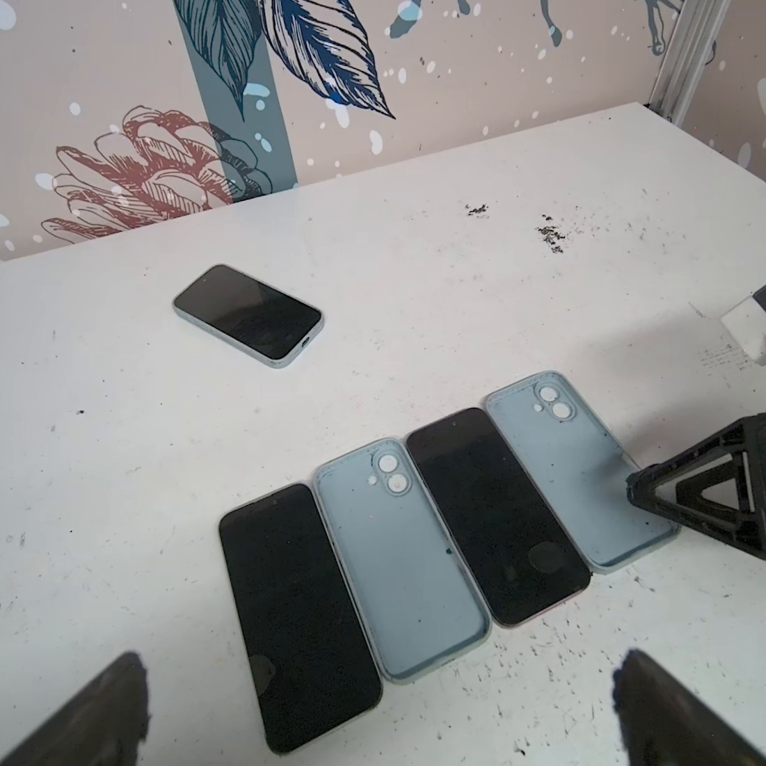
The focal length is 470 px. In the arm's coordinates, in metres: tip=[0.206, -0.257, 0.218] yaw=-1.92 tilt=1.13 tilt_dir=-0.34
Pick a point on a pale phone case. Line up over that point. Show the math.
Pale phone case: at (567, 449)
Going straight down, the gripper lands at: (384, 757)
Gap right in the image ≈ 0.147 m
Gap up in the image ≈ 0.182 m
Image right, in the arm's axes = (cos(yaw), sin(yaw)) = (cos(-1.92), sin(-1.92)) = (-0.342, -0.940)
Image up, in the arm's axes = (-sin(yaw), cos(yaw)) = (0.940, -0.342)
Move = gap right × image right + gap up × image up = 0.147 × (-0.342, -0.940) + 0.182 × (0.940, -0.342) = (0.121, -0.200) m
Target = tip + move = (0.206, -0.257) + (0.121, -0.200) = (0.327, -0.457) m
Distance to move = √(0.121² + (-0.200)²) = 0.234 m
Already lined up (within 0.02 m)? 0.234 ≥ 0.02, so no
